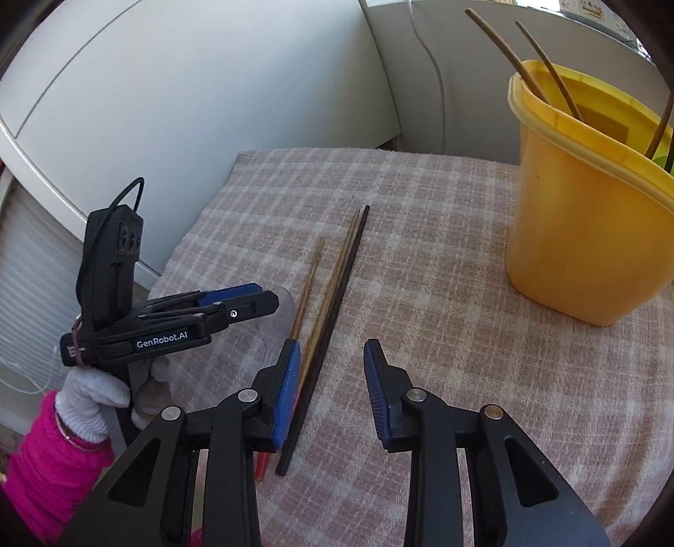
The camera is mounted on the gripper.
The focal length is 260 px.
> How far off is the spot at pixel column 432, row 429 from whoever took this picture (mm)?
approximately 61 mm
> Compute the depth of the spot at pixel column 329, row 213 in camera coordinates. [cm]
approximately 25.7 cm
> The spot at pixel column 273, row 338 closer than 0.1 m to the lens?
no
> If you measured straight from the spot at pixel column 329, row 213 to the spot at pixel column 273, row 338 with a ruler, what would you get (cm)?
approximately 13.3 cm
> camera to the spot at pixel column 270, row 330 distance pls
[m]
approximately 0.212 m
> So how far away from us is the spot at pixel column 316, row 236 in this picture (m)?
approximately 0.247 m
